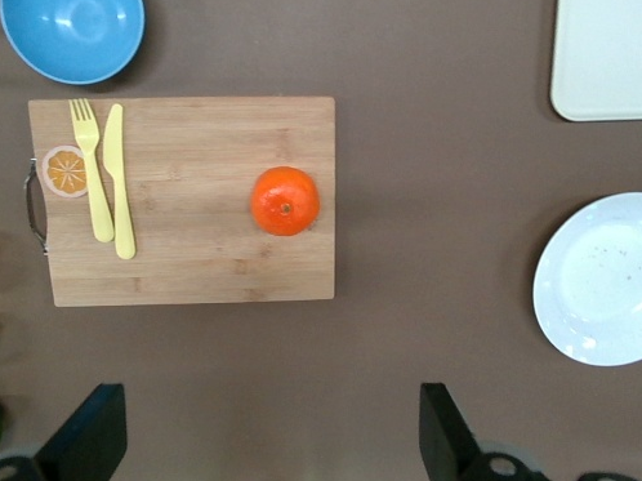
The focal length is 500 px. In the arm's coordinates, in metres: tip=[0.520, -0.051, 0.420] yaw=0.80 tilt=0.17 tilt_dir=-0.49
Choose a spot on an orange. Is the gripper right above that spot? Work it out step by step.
Orange: pixel (285, 194)
Where the gripper would land: (278, 178)
Error right in the picture: about 0.007 m
Error up in the picture: about -0.014 m
Picture right, in the arm's axes = (cos(yaw), sin(yaw)) = (cos(0.80), sin(0.80)) = (0.697, 0.717)
Picture up, in the arm's axes = (-sin(yaw), cos(yaw)) = (-0.717, 0.697)
Move = error right * picture right + error up * picture up = 0.007 * (0.697, 0.717) + (-0.014) * (-0.717, 0.697) = (0.015, -0.005) m
Goal = tip + move = (0.520, -0.051) + (0.015, -0.005) = (0.535, -0.056) m
Length of the move = sqrt(0.015^2 + (-0.005)^2) = 0.016 m
Lined up (within 0.02 m)? 0.016 < 0.02, so yes
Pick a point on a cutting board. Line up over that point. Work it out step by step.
Cutting board: pixel (196, 151)
Where the gripper would land: (278, 178)
Error right in the picture: about -0.089 m
Error up in the picture: about 0.023 m
Picture right, in the arm's axes = (cos(yaw), sin(yaw)) = (cos(0.80), sin(0.80)) = (0.697, 0.717)
Picture up, in the arm's axes = (-sin(yaw), cos(yaw)) = (-0.717, 0.697)
Move = error right * picture right + error up * picture up = -0.089 * (0.697, 0.717) + 0.023 * (-0.717, 0.697) = (-0.079, -0.048) m
Goal = tip + move = (0.520, -0.051) + (-0.079, -0.048) = (0.441, -0.099) m
Length of the move = sqrt((-0.079)^2 + (-0.048)^2) = 0.092 m
Lined up already (within 0.02 m)? 0.092 >= 0.02, so no
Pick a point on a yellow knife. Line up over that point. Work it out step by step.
Yellow knife: pixel (114, 132)
Where the gripper would land: (278, 178)
Error right in the picture: about -0.175 m
Error up in the picture: about 0.047 m
Picture right, in the arm's axes = (cos(yaw), sin(yaw)) = (cos(0.80), sin(0.80)) = (0.697, 0.717)
Picture up, in the arm's axes = (-sin(yaw), cos(yaw)) = (-0.717, 0.697)
Move = error right * picture right + error up * picture up = -0.175 * (0.697, 0.717) + 0.047 * (-0.717, 0.697) = (-0.156, -0.093) m
Goal = tip + move = (0.520, -0.051) + (-0.156, -0.093) = (0.364, -0.144) m
Length of the move = sqrt((-0.156)^2 + (-0.093)^2) = 0.182 m
Lined up already (within 0.02 m)? 0.182 >= 0.02, so no
